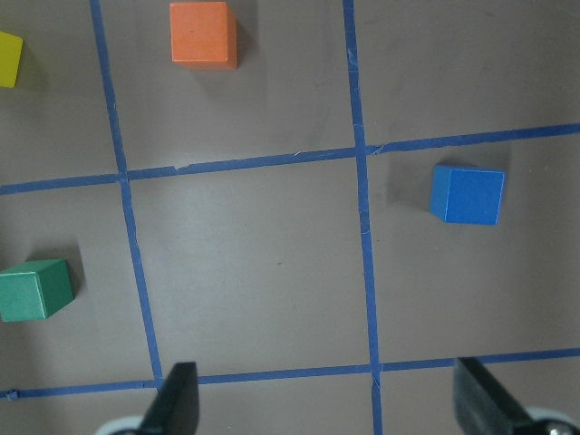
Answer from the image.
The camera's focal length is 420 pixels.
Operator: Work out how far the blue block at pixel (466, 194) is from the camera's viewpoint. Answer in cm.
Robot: 37.5 centimeters
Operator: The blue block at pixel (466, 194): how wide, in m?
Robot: 0.063 meters
